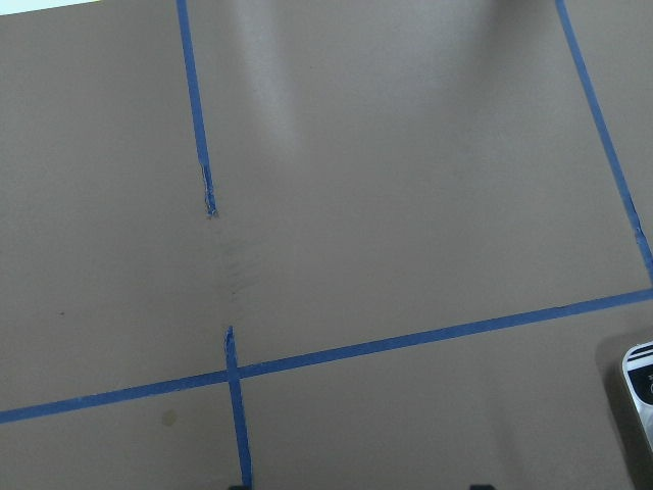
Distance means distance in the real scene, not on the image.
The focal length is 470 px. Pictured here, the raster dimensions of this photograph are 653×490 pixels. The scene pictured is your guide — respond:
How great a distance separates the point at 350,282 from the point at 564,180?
236mm

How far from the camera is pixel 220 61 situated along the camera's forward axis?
48.9cm

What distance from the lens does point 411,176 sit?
1.527 feet

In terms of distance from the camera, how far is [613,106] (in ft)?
1.59

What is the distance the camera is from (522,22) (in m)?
0.51

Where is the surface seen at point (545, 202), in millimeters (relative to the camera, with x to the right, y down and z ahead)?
(212, -44, 462)

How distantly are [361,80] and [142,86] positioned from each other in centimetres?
22.3

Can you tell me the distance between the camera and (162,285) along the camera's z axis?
43.7 cm

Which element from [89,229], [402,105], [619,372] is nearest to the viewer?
[619,372]

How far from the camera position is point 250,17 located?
1.643ft

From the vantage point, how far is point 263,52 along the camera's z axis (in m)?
0.49

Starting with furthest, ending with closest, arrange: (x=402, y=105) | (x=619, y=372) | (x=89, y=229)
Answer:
(x=402, y=105), (x=89, y=229), (x=619, y=372)

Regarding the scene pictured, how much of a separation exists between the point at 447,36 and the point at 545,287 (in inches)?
10.92

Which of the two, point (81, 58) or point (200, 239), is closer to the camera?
point (200, 239)

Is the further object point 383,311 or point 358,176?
point 358,176

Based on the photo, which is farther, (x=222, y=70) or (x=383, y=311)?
(x=222, y=70)

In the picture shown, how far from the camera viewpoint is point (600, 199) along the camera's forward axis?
0.46 meters

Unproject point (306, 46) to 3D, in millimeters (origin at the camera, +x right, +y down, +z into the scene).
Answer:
(-21, -210, 495)

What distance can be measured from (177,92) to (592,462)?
0.52 meters

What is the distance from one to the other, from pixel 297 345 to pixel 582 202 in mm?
307

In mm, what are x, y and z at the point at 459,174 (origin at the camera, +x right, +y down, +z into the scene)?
(130, -73, 467)

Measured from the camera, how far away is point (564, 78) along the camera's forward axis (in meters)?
0.49

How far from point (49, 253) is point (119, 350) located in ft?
0.38
